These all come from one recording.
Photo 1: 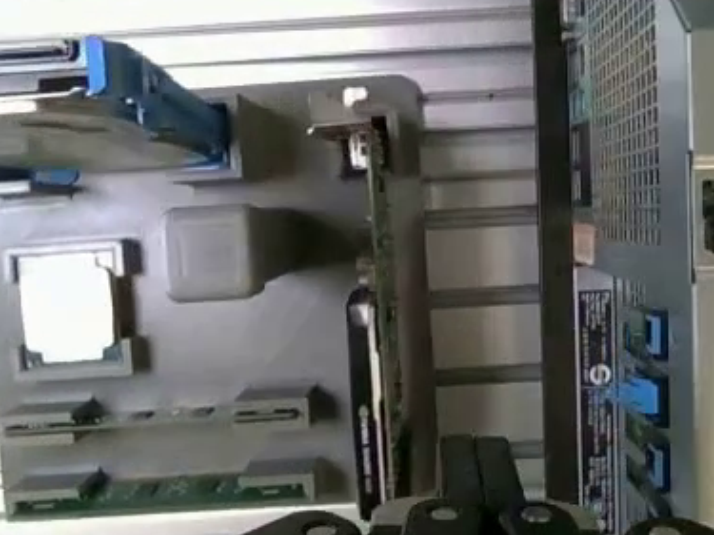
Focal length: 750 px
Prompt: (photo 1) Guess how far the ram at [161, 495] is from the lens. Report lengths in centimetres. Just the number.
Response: 36.5

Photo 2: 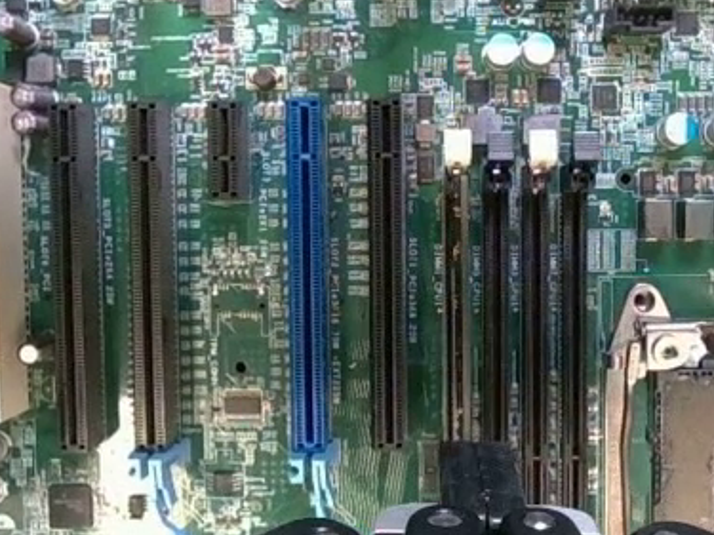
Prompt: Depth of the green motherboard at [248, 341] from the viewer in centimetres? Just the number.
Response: 20.6

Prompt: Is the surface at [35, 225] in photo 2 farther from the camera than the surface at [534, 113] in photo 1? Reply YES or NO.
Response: NO

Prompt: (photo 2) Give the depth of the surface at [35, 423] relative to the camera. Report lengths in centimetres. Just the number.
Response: 21.2

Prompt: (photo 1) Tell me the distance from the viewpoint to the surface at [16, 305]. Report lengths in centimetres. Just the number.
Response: 38.1

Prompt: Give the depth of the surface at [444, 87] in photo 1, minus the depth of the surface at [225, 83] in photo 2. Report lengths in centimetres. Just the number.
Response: 17.0

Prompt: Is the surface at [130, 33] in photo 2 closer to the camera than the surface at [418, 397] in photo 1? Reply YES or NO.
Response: YES

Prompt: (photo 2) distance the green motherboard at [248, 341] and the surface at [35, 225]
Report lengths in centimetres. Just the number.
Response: 6.5

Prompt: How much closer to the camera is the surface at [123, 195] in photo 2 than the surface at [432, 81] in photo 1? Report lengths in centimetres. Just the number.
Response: 16.6

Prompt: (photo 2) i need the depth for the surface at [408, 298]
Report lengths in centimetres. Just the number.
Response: 20.2

